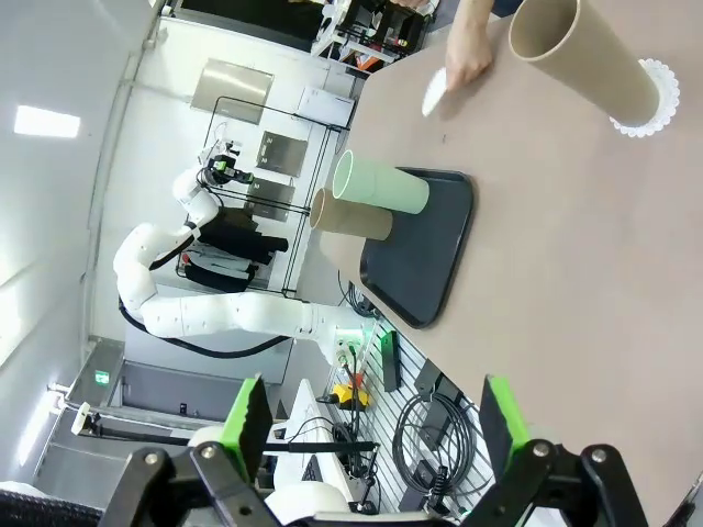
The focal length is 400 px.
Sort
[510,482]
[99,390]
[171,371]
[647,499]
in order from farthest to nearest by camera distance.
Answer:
1. [171,371]
2. [99,390]
3. [647,499]
4. [510,482]

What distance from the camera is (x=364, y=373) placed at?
1.129 metres

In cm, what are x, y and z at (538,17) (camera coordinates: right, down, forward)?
(17.6, -24.5, 28.4)

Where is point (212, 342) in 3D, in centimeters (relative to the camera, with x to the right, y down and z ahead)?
(-165.2, 78.0, 439.4)

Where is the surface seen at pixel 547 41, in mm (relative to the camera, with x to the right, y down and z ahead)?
(189, -228, 301)

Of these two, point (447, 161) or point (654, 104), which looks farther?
point (447, 161)

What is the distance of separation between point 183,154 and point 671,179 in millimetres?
4590

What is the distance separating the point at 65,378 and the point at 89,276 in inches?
48.83

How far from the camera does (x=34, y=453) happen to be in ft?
8.626

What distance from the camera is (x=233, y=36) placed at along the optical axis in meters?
3.836

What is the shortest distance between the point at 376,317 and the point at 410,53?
8.717ft

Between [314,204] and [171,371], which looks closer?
[314,204]

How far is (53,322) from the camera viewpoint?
311.8 centimetres

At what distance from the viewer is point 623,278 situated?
1.053 feet

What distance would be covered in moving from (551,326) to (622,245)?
0.397 feet

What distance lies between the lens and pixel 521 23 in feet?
0.951

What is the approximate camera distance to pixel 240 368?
4.566m

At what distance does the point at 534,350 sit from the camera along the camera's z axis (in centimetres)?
41.5

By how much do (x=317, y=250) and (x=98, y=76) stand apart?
119.46 inches

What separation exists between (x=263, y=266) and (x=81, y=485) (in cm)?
324.2

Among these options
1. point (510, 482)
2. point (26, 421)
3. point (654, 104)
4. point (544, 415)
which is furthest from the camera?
point (26, 421)

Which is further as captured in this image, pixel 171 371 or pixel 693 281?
pixel 171 371

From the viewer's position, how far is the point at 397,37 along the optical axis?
284.3cm
